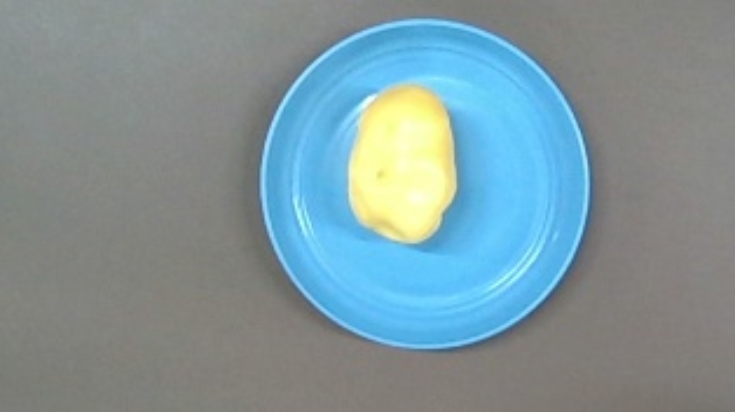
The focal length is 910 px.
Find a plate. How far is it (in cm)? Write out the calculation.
Pixel: (455, 289)
Edge pixels: (424, 19), (424, 347)
Span in pixels = 347 - 19 = 328 px
Physical span ≈ 19.8 cm
Depth = focal length × physical span / span in pixels = 910 × 19.8 / 328 = 54.9 cm
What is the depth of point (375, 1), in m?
0.550
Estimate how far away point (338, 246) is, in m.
0.561
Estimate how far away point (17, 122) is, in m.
0.548
